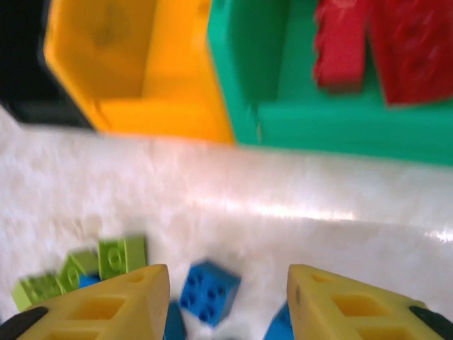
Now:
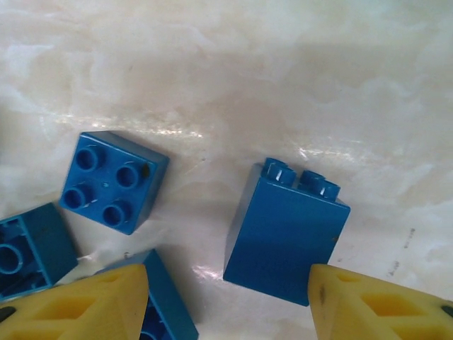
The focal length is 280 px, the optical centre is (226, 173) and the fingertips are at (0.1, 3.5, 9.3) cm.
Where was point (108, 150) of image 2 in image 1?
[203, 276]
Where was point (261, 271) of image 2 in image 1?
out of view
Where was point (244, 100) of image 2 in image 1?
[285, 247]
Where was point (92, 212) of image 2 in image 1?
[194, 311]
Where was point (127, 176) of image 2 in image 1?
[213, 292]
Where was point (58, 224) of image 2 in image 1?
[177, 318]
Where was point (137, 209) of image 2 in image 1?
[217, 312]
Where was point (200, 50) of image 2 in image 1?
[259, 218]
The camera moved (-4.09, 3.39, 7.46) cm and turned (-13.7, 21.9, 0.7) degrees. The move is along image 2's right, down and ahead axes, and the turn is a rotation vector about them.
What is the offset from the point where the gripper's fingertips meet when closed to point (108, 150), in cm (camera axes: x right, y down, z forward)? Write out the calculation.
Same point in image 1: (203, 276)
Lens distortion: small
With the camera's turn undone = (203, 276) rotated by (13.7, -21.9, -0.7) degrees = (91, 212)
Parallax in y = 212 - 150 = 62 px
Pixels from centre = 212 - 173 = 39 px
Depth = (focal length * move down - pixels from centre * move ahead) / parallax = (280 * 3.39 - 39 * 7.46) / 62 = (949.2 - 290.94) / 62 = 658.26 / 62 = 10.6 cm
Right of the camera = (x - centre x) * depth / focal length = (108 - 226) * 10.6 / 280 = -4.5 cm
Down from the camera = (y - centre y) * depth / focal length = (150 - 173) * 10.6 / 280 = -0.9 cm
From the fingertips = (right, down, depth) - fingertips = (-4.5, -0.9, 10.6) - (0.1, 3.5, 9.3) = (-4.6, -4.4, 1.3) cm
Between the fingers? no
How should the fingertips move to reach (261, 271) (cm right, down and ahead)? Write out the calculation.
Same point in image 1: out of view, so can't triangulate
Estimated depth ~ 9.3 cm
Right of the camera = (x - centre x) * depth / focal length = (261 - 226) * 9.3 / 280 = 1.2 cm
Down from the camera = (y - centre y) * depth / focal length = (271 - 173) * 9.3 / 280 = 3.3 cm
From the fingertips = (right, down, depth) - fingertips = (1.2, 3.3, 9.3) - (0.1, 3.5, 9.3) = (1.1, -0.2, 0.0) cm
Between the fingers? yes
